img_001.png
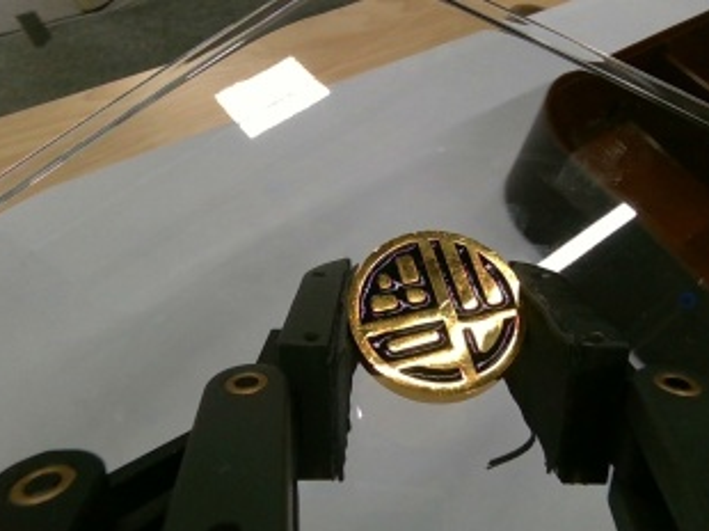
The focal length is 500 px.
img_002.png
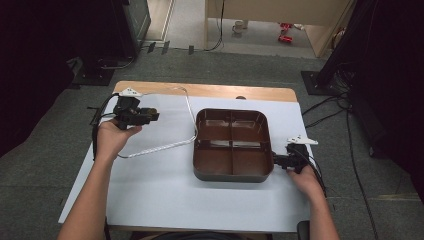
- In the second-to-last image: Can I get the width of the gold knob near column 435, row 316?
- Approximately 0.030 m.
